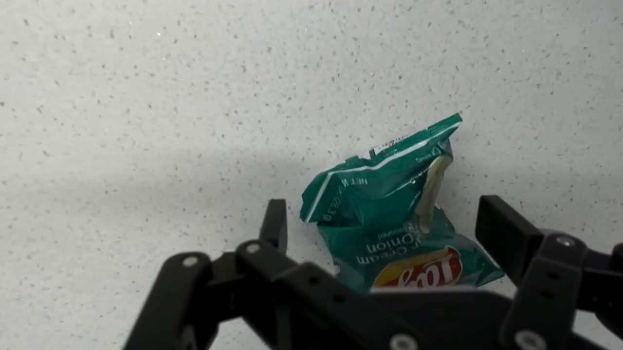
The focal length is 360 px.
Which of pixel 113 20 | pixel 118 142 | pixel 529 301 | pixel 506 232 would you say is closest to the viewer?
pixel 529 301

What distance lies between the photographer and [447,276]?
233mm

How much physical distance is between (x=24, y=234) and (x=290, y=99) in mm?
209

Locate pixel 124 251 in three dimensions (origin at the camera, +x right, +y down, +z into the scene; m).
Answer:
(-0.139, 0.059, 0.259)

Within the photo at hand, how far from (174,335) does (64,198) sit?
21.9cm

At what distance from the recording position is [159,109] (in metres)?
0.231

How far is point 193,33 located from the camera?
0.220 metres

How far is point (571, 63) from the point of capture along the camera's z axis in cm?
24.6

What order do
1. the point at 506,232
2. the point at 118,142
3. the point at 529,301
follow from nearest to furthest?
the point at 529,301, the point at 506,232, the point at 118,142

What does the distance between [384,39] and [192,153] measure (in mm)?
149

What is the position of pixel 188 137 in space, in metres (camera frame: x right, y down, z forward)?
(-0.085, -0.023, 0.238)

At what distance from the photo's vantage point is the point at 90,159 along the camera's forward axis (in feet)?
0.778

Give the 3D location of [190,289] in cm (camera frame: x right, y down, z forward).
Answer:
(-3.2, 3.1, 9.3)

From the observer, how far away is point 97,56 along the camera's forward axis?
21.9 centimetres

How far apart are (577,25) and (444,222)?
0.525ft

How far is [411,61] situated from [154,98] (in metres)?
0.170

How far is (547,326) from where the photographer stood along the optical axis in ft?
0.236

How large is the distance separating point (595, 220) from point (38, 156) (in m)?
0.415

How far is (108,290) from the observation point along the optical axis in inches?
10.54

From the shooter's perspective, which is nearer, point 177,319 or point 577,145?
point 177,319

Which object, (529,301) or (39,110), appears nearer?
(529,301)

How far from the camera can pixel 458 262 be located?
23.1 centimetres

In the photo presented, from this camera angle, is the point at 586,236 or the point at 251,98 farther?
the point at 586,236
